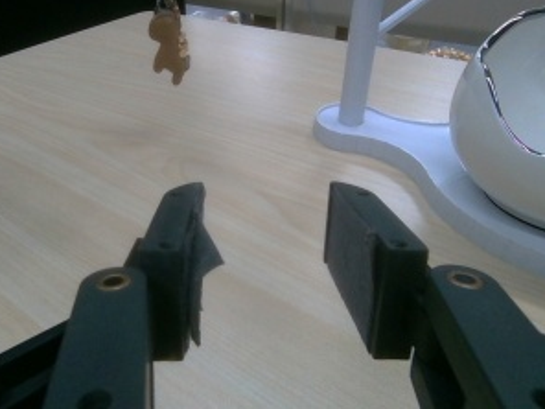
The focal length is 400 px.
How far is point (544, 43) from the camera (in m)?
0.227
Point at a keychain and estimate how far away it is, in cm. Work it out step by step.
Position in the image: (172, 59)
Edges: (150, 35), (182, 31)
Size in the image = √((182 − 150)² + (35 − 31)²) = 32 px
Actual size ≈ 2.4 cm
Distance = focal length × actual size / size in the image = 400 × 2.4 / 32 = 30.0 cm
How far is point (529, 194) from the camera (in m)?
0.191
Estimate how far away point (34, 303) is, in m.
0.209
